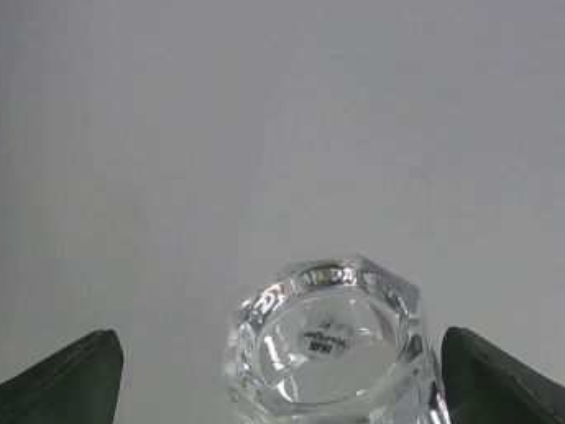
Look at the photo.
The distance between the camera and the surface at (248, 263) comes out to 68.8 cm.
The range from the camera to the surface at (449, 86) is 65.8 cm.
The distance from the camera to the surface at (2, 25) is 62.0 cm.
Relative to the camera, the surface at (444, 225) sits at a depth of 68.8 cm.
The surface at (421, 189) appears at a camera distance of 67.8 cm.
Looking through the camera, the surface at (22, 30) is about 62.8 cm away.
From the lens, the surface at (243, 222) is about 67.9 cm away.
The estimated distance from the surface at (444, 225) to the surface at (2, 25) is 48.6 cm.
